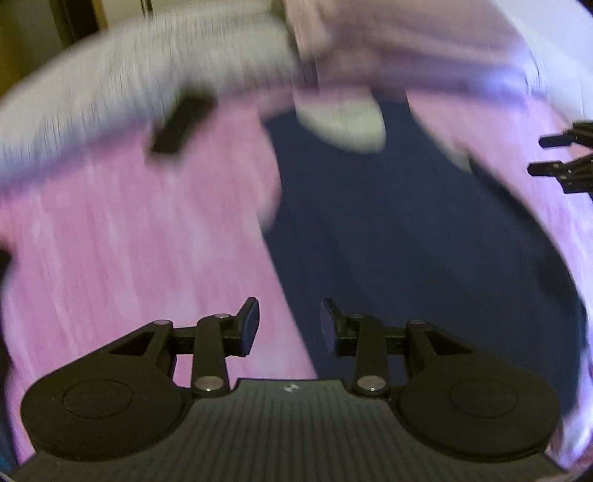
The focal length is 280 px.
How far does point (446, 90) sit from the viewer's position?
55.6 cm

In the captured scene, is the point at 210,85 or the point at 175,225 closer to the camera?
the point at 175,225

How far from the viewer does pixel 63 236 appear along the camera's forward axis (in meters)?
0.315

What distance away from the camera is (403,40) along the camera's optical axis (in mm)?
466

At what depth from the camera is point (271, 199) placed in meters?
0.369

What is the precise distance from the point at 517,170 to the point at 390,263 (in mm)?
402

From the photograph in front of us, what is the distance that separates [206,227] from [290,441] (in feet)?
1.082

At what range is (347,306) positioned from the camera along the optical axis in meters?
0.291

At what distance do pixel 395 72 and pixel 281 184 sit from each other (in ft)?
1.459

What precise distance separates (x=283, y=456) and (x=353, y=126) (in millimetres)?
491

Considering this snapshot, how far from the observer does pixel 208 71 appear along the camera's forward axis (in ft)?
1.550

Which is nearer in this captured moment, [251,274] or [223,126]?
[251,274]

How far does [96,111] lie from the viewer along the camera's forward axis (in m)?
0.404

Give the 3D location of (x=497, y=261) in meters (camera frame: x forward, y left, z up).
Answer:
(0.306, -0.294, -0.035)

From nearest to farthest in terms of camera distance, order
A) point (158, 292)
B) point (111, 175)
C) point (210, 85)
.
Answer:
1. point (158, 292)
2. point (111, 175)
3. point (210, 85)

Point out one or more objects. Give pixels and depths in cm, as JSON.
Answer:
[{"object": "pink bedspread", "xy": [130, 241], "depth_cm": 32.8}]

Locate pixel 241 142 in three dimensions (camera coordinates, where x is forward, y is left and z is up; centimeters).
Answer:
(43.2, 7.7, 15.4)

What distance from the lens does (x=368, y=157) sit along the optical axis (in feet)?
1.353
